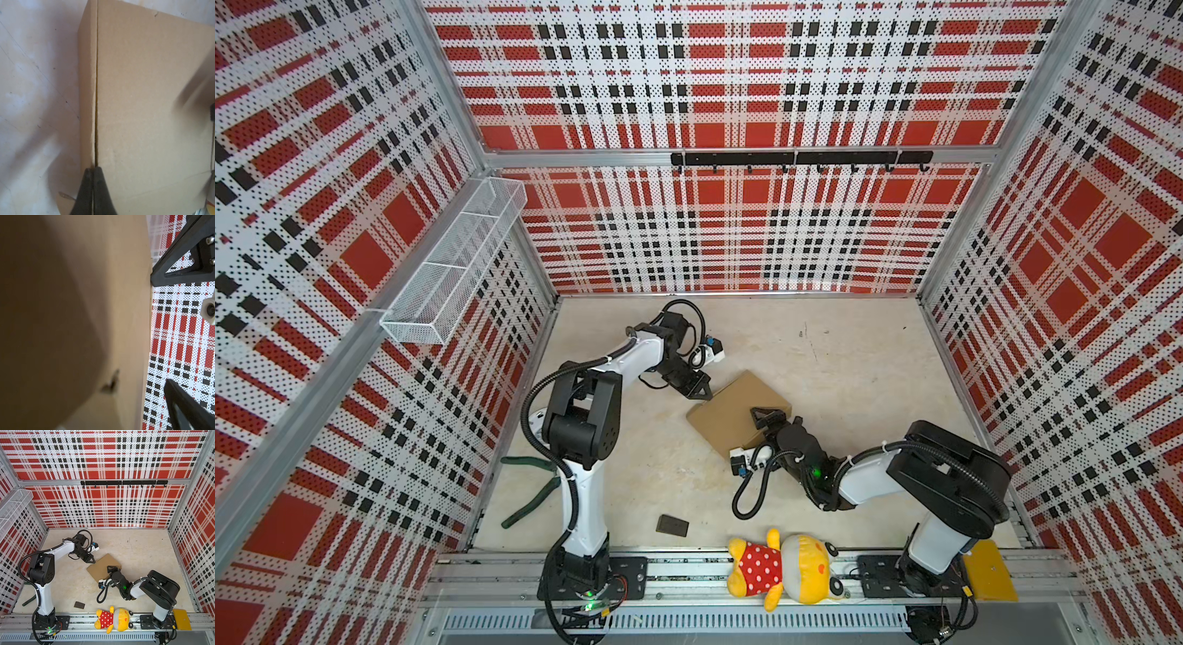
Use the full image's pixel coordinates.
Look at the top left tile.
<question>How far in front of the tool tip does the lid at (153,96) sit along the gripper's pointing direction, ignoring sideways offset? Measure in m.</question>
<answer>Around 0.037 meters to go.</answer>
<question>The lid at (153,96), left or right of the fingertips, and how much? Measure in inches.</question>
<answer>Roughly 2.1 inches right.</answer>
